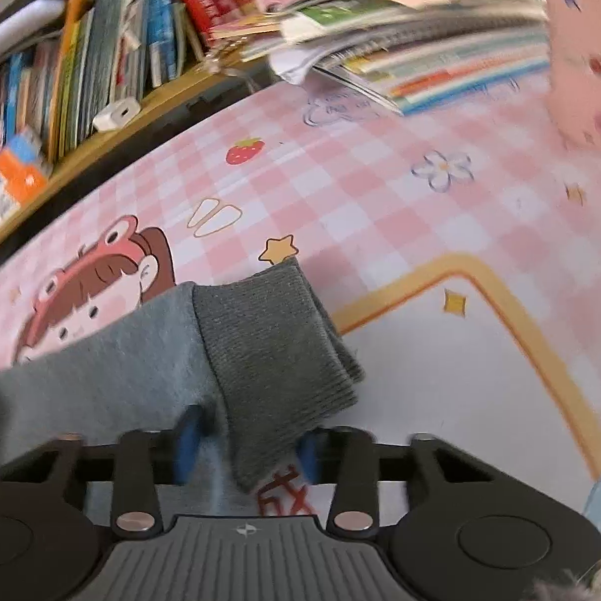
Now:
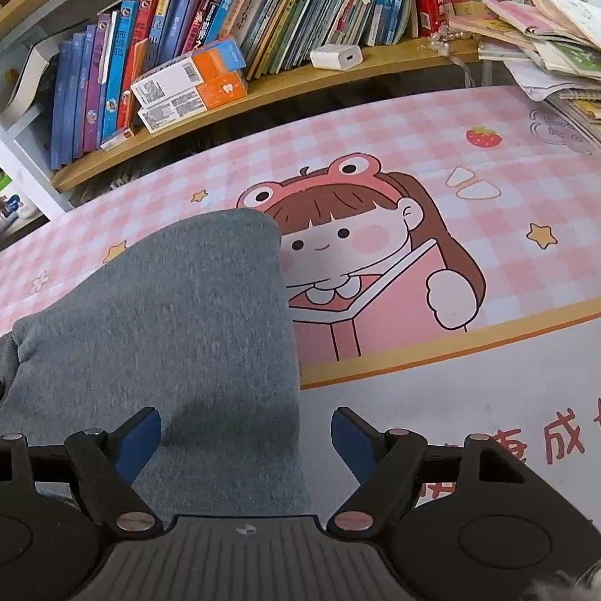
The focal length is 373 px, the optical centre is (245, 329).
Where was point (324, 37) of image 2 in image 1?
[106, 97]
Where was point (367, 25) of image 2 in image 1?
[147, 68]
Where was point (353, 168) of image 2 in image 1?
[116, 235]
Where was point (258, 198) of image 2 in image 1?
[47, 289]
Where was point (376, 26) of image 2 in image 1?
[157, 65]
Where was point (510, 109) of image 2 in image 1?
[289, 102]
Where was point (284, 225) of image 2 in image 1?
[57, 316]
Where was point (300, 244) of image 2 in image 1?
[65, 332]
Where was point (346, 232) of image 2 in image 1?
[95, 311]
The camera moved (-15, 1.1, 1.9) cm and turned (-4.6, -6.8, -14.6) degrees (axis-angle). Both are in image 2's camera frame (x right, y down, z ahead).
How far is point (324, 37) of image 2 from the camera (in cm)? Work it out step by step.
Same point in image 1: (106, 97)
Lens distortion: too large to triangulate
Estimated depth ≈ 36.1 cm
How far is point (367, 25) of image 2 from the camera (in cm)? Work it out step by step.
Same point in image 1: (147, 68)
Lens distortion: too large to triangulate
Estimated depth ≈ 34.7 cm
